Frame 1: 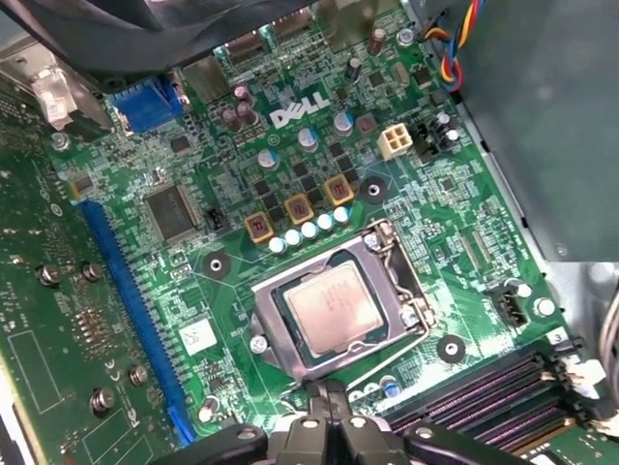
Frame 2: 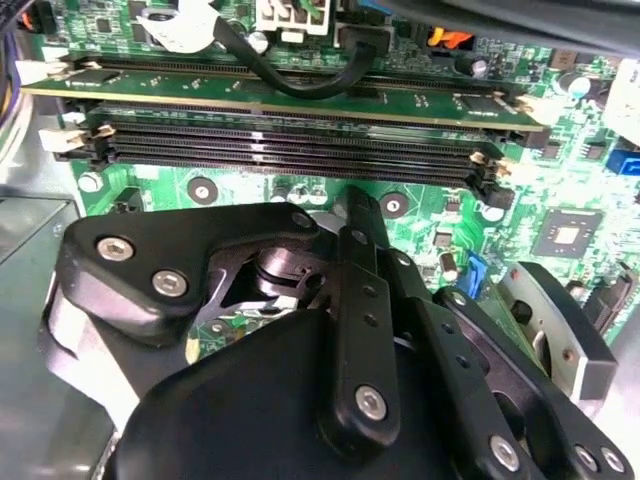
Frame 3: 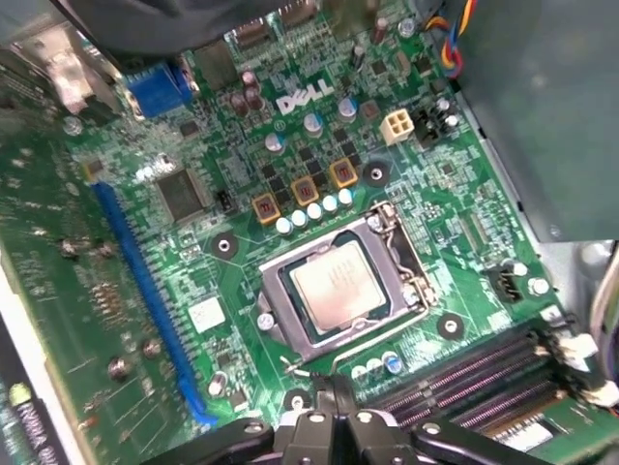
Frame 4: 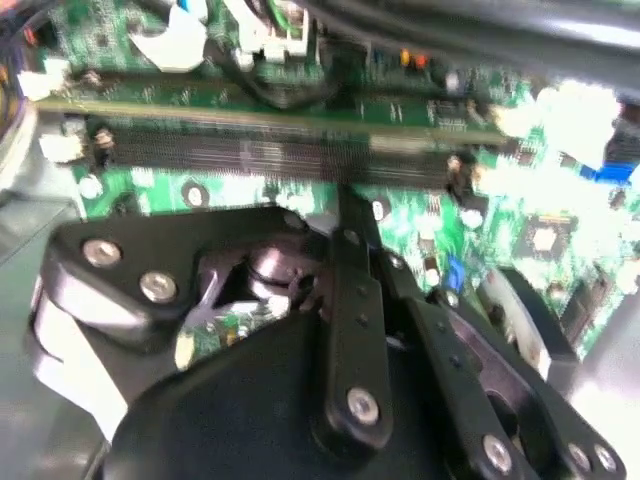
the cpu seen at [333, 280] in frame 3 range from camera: 16.3 cm
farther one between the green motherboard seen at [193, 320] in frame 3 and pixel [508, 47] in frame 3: the green motherboard seen at [193, 320] in frame 3
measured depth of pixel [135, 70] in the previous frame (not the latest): 12.0 cm
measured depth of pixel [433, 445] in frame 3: 9.0 cm
